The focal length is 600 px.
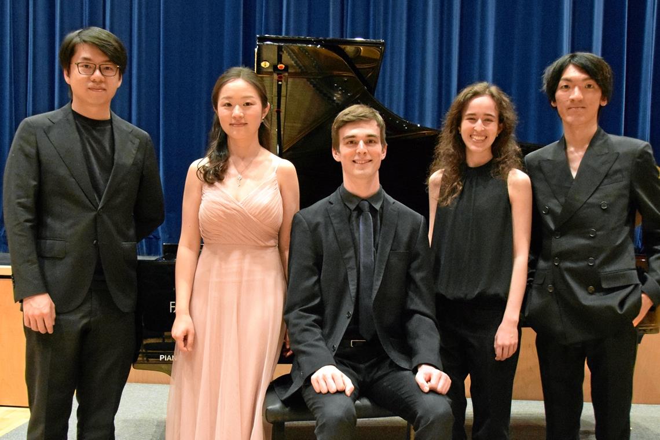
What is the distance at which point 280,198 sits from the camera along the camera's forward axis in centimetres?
237

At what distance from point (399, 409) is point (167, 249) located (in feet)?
5.50

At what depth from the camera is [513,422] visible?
3551 mm

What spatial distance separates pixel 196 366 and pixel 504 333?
1191mm

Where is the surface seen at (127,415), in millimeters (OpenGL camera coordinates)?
(-1211, -1170, -3561)

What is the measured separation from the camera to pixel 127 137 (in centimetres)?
240

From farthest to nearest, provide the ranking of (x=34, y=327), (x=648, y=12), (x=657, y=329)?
(x=648, y=12) → (x=657, y=329) → (x=34, y=327)

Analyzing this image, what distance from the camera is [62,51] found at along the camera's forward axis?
7.46 feet

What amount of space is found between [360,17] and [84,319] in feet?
12.0

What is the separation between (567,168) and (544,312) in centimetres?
58

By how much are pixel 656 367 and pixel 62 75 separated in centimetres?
518

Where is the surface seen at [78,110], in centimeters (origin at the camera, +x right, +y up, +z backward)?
(-99, 43, -234)

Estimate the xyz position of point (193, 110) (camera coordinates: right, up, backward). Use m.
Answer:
(-1.18, 0.94, -5.14)

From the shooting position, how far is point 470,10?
510 cm

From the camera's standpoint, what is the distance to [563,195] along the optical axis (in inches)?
92.4

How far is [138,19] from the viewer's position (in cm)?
513

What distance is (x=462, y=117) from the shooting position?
2.45m

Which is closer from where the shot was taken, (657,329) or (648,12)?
(657,329)

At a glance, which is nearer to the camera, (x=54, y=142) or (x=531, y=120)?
(x=54, y=142)

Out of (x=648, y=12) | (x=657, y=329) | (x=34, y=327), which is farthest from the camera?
(x=648, y=12)

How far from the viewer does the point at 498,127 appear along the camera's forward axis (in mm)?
2424

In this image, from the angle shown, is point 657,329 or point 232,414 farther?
point 657,329

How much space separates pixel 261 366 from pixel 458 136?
124cm
